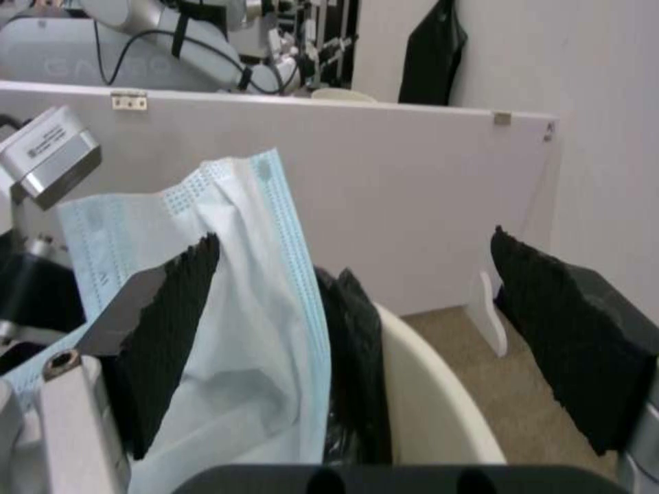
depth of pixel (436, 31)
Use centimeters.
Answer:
around 113.2 centimeters
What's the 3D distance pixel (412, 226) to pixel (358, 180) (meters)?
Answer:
around 0.171 meters
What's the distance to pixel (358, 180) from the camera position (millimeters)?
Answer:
around 654 millimeters
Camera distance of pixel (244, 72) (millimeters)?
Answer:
around 787 millimeters
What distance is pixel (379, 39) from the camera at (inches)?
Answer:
around 63.2 inches
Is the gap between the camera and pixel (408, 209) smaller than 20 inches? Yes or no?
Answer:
no
